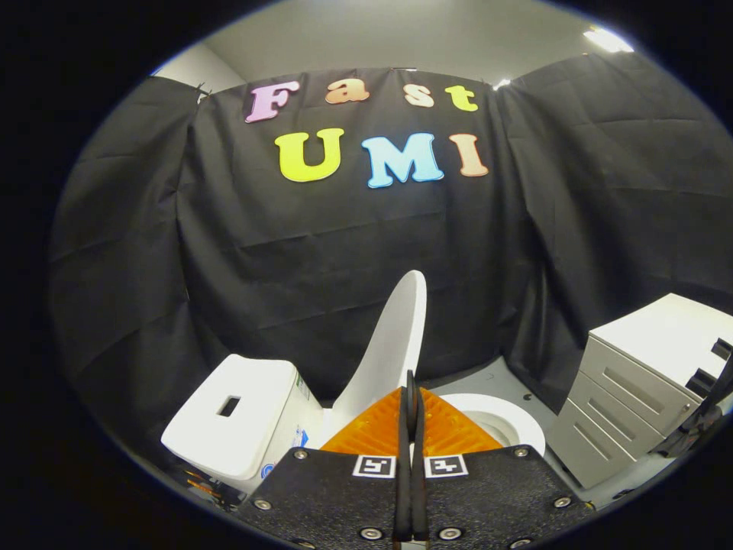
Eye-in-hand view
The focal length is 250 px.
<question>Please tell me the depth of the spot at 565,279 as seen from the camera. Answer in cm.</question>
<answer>85.9 cm from the camera.</answer>
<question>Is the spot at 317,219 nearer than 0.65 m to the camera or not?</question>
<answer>No</answer>
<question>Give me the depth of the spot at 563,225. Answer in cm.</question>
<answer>I'd say 88.6 cm.</answer>
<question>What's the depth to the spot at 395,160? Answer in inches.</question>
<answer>About 44.5 in from the camera.</answer>
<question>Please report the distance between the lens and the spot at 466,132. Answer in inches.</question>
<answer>That's 44.9 in.</answer>
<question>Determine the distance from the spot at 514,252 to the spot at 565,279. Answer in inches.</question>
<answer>It comes to 13.4 in.</answer>
